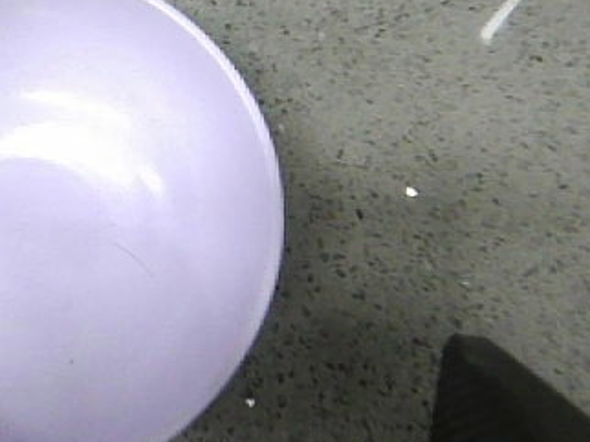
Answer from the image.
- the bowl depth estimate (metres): 0.267
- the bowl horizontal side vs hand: left
